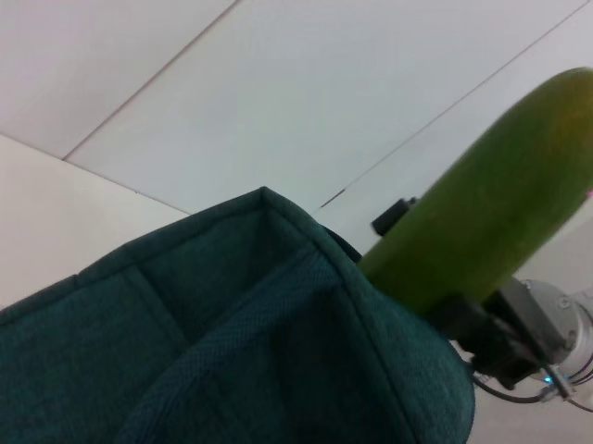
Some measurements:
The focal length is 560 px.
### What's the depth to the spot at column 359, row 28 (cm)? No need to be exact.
54

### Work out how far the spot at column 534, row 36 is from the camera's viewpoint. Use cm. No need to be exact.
69

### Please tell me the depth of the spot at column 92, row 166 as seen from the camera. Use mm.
531

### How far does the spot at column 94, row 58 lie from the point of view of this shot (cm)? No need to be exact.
44

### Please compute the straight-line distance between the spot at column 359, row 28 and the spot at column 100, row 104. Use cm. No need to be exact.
25

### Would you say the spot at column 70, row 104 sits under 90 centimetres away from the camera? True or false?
true

